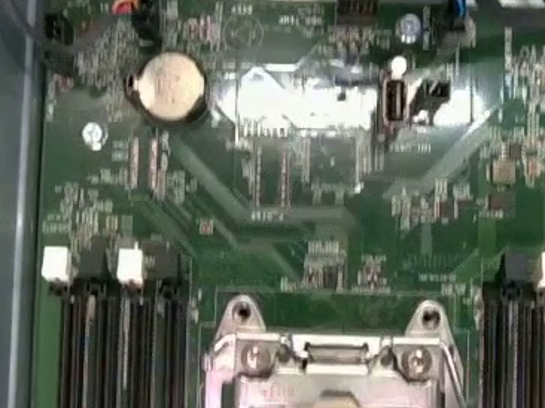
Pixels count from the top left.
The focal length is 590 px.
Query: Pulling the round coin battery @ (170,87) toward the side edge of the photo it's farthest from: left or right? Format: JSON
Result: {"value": "right"}
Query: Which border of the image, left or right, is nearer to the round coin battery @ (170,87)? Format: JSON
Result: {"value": "left"}
